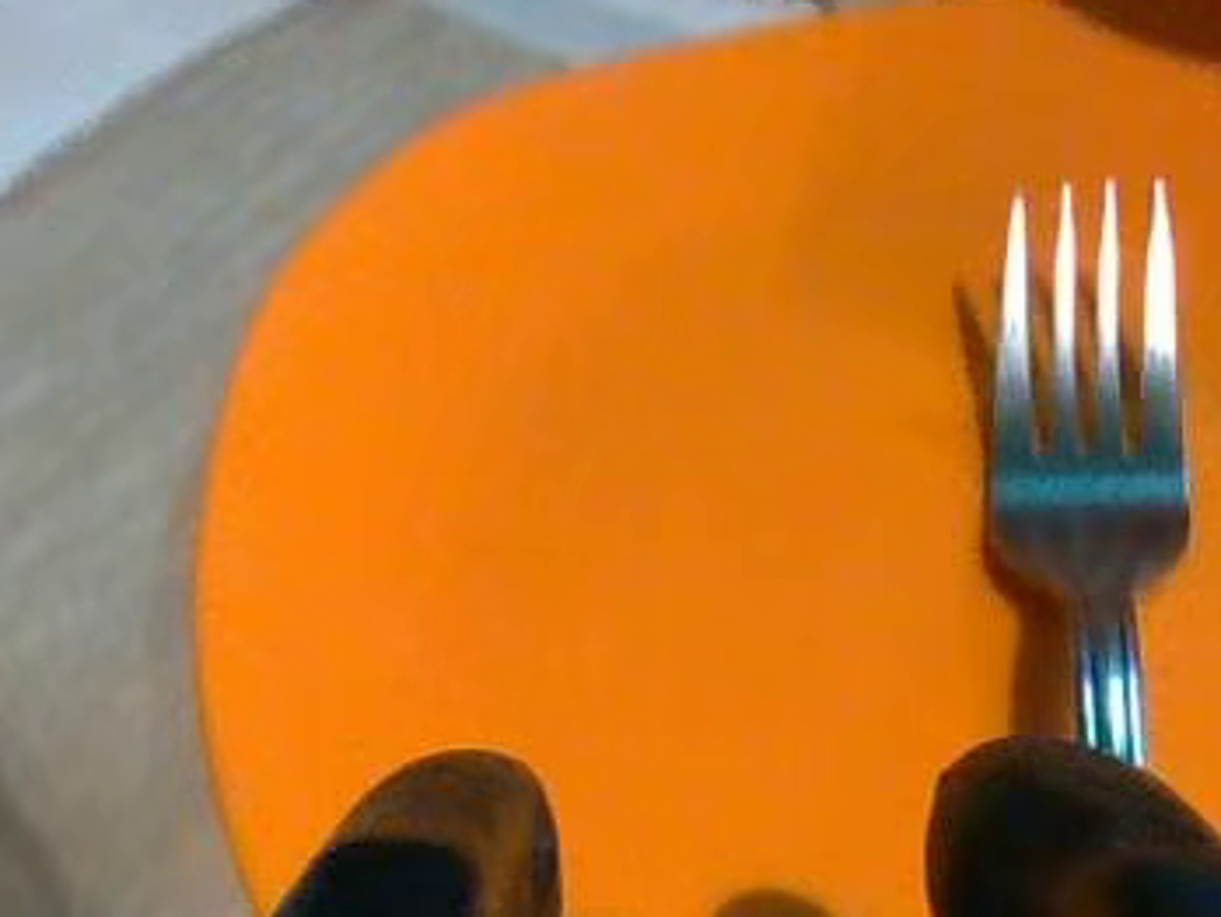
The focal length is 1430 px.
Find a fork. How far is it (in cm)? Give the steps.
Pixel: (1086, 477)
Opposite edges: (991, 470), (1184, 470)
Size in pixels = 1184 - 991 = 193 px
Physical size ≈ 2.3 cm
Distance = focal length * physical size / size in pixels = 1430 * 2.3 / 193 = 17.0 cm
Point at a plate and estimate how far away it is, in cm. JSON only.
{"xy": [596, 467], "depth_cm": 20.4}
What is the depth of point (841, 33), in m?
0.243
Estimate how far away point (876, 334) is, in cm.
20.7
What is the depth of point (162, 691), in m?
0.207
